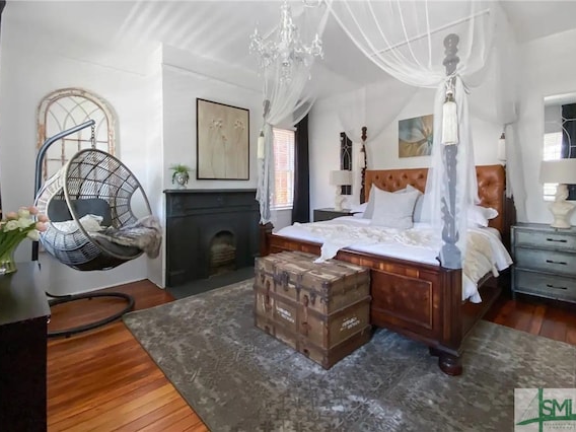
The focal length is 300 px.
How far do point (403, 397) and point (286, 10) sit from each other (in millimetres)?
2716

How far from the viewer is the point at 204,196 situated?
3.83 m

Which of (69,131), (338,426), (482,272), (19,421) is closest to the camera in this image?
(19,421)

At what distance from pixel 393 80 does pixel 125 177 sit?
340cm

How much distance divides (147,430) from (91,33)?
3.55 meters

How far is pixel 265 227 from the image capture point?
3154mm

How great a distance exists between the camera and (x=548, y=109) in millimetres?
3104

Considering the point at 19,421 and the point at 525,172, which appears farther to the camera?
the point at 525,172

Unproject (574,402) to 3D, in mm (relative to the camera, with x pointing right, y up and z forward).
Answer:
(1558, -1011, 1614)

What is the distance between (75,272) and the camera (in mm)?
3387

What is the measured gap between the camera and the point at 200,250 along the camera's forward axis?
386 centimetres

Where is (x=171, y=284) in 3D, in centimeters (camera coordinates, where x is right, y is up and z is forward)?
(-136, -80, 358)

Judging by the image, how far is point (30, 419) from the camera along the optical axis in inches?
37.1

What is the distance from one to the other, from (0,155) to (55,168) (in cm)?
43

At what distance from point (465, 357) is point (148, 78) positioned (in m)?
4.29

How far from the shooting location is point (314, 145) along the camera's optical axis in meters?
5.38

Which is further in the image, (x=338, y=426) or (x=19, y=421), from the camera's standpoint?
(x=338, y=426)

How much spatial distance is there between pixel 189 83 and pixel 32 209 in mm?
2684

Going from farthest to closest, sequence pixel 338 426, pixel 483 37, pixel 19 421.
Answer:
pixel 483 37
pixel 338 426
pixel 19 421

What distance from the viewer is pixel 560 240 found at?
273cm

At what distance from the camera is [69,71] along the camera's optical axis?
329 cm

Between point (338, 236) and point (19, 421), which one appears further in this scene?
point (338, 236)

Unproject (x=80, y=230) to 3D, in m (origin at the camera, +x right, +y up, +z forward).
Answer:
(-1.65, -0.12, 2.46)
